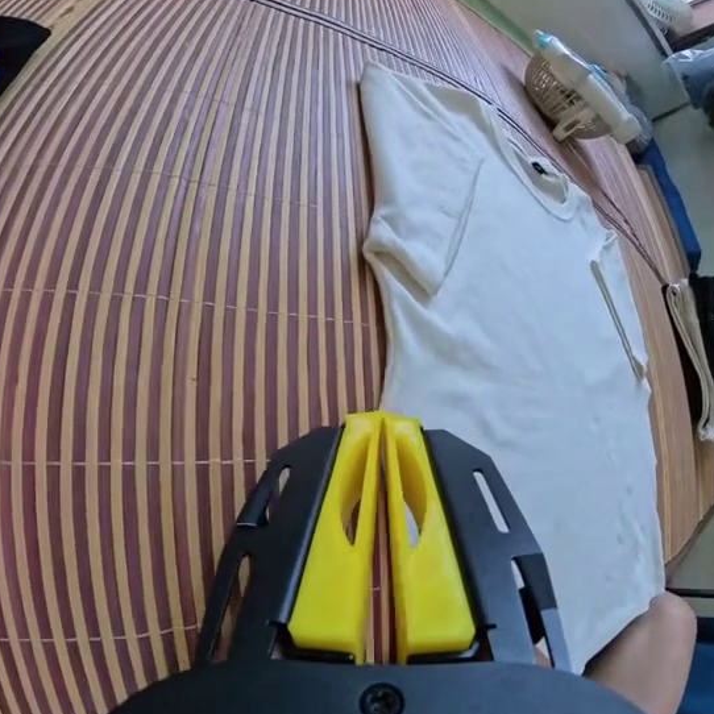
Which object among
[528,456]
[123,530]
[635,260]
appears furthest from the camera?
[635,260]

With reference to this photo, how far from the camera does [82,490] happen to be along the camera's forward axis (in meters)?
0.157

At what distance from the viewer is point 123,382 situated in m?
0.186

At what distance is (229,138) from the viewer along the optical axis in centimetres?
27.2

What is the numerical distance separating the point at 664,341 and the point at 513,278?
80.8cm

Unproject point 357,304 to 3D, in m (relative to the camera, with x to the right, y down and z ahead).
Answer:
(0.000, -0.040, 0.285)

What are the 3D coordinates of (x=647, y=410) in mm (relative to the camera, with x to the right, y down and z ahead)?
(586, 85, 608)

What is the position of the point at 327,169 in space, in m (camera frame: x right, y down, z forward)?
(-0.027, -0.168, 0.314)

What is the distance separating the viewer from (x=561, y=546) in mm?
363

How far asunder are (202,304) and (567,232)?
58.8cm

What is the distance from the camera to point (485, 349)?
0.338 m

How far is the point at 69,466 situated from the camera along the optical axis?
0.158m

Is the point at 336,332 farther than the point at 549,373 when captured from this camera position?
No

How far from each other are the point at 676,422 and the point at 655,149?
1.813 metres

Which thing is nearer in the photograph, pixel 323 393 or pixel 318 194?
pixel 323 393

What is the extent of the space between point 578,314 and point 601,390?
12.2 cm

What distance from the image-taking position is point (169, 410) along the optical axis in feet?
0.642

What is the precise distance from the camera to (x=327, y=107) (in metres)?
0.344

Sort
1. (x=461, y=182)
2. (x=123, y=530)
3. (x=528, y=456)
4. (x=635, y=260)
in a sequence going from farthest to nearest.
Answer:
(x=635, y=260), (x=461, y=182), (x=528, y=456), (x=123, y=530)

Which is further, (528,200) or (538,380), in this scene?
(528,200)

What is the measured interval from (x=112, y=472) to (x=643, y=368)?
2.693 feet

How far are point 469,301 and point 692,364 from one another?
111.9cm

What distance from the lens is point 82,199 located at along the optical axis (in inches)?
7.82
